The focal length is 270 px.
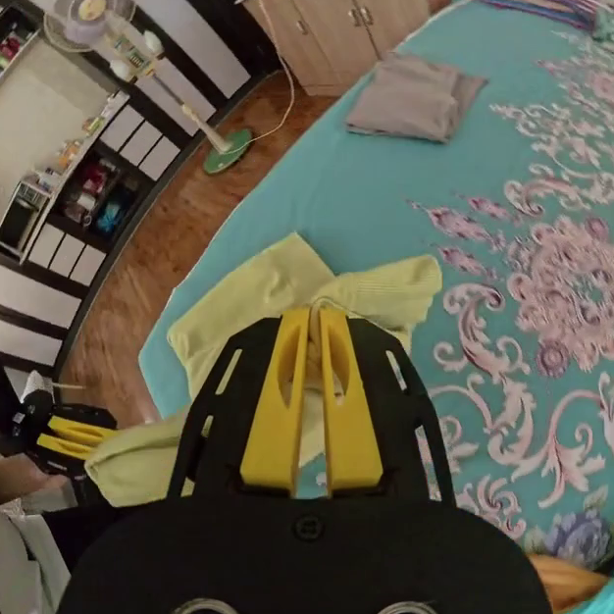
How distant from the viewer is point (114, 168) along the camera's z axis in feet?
6.186

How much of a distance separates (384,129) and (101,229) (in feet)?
8.276

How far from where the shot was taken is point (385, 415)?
2.82 inches

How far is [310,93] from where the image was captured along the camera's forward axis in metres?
1.591

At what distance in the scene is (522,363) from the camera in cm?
27.0

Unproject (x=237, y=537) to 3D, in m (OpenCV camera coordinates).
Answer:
(-0.013, 0.044, 0.041)

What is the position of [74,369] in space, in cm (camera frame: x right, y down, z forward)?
(-220.8, 58.4, 199.9)

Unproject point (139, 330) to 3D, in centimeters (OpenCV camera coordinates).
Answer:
(-107.7, 14.6, 157.0)

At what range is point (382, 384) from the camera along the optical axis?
0.080 meters

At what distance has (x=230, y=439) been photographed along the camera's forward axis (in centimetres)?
6.5

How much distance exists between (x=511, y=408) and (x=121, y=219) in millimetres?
2792

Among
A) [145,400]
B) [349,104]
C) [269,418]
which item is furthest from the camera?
[145,400]

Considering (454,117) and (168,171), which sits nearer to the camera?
(454,117)

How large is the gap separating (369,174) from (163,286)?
4.957 feet

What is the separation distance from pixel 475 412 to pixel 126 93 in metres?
2.657

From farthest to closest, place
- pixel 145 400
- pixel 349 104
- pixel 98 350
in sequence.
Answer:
pixel 98 350 → pixel 145 400 → pixel 349 104

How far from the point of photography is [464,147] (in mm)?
402

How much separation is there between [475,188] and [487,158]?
0.082m

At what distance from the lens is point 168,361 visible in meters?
0.525

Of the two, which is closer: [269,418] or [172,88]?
[269,418]

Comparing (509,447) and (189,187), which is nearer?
(509,447)

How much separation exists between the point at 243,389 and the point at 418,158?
1.692 ft

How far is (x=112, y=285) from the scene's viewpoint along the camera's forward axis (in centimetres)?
201.8
